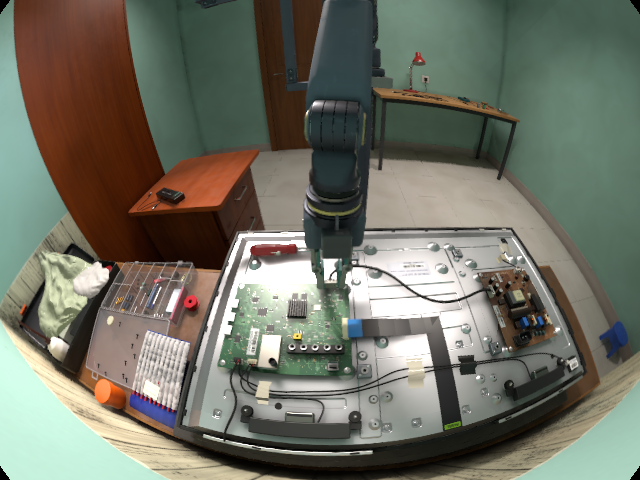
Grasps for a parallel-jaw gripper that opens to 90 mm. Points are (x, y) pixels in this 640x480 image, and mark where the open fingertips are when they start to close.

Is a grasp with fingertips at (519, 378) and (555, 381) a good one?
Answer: No

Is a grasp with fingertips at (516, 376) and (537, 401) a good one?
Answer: Yes

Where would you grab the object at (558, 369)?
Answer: [[532, 365], [540, 396]]

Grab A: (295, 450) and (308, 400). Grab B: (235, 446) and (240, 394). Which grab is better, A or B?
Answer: A

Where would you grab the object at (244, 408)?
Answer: [[299, 446], [301, 404]]

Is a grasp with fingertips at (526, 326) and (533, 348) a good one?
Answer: No

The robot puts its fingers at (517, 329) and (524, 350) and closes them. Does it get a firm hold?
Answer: Yes

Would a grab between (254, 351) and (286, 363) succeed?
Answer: Yes

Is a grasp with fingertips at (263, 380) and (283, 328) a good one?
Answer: Yes

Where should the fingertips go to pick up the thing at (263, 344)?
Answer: [[247, 351], [287, 370]]

